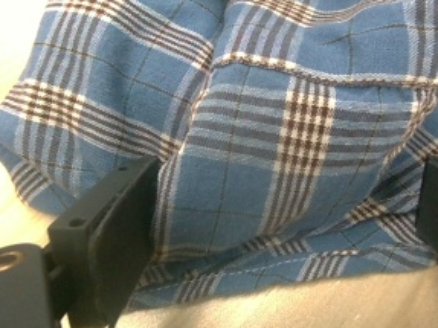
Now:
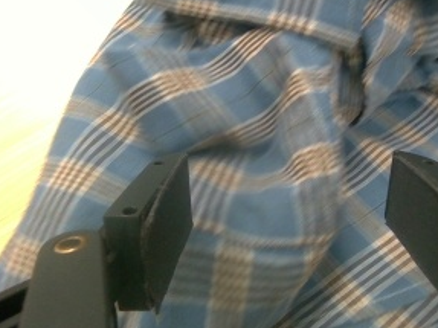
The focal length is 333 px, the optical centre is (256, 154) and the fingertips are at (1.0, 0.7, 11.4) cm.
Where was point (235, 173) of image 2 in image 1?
[307, 6]
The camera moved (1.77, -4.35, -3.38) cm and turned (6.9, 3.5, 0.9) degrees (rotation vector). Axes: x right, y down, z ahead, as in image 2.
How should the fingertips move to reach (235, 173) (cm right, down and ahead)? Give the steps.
In image 1: (307, 6)
Lens distortion: small
With the camera's turn undone = (307, 6) rotated by (-6.9, -3.5, -0.9) degrees = (283, 52)
Shift in y = 52 - 173 = -121 px
Pixels from centre = 52 - 154 = -102 px
Depth = (focal length · move down - pixels from centre · move ahead) / shift = (333 · (-4.35) - (-102) · (-3.38)) / (-121) = (-1448.55 - 344.76) / (-121) = -1793.31 / (-121) = 14.8 cm
Right of the camera = (x - centre x) · depth / focal length = (235 - 256) · 14.8 / 333 = -0.9 cm
Down from the camera = (y - centre y) · depth / focal length = (173 - 154) · 14.8 / 333 = 0.8 cm
From the fingertips = (right, down, depth) - fingertips = (-0.9, 0.8, 14.8) - (1.0, 0.7, 11.4) = (-1.9, 0.1, 3.4) cm
Between the fingers? no
